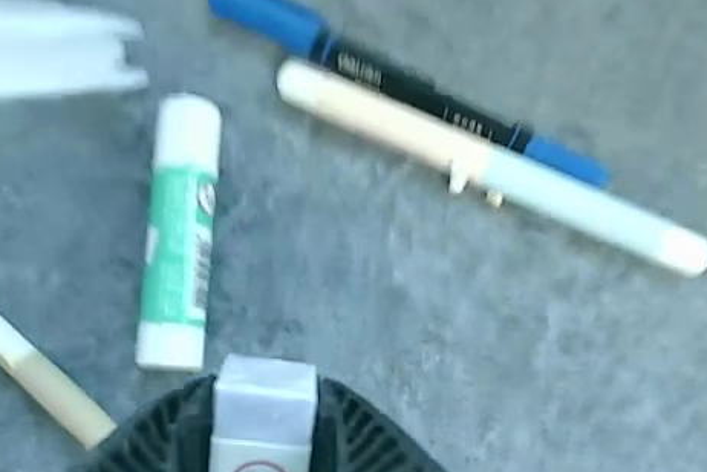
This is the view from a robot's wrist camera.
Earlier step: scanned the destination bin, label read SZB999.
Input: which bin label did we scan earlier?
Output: The scanned bin label was SZB999.
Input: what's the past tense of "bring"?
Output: Brought
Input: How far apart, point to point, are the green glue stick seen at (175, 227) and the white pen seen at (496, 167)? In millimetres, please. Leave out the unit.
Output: 99
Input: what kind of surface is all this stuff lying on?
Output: It's a flat, mottled grey surface.
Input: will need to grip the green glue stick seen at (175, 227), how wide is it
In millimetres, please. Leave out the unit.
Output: 20
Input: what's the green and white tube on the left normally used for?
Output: It looks like a glue stick, used for sticking paper together.
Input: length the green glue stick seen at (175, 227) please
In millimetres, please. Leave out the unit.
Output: 83
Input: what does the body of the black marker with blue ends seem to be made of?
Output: Hard plastic
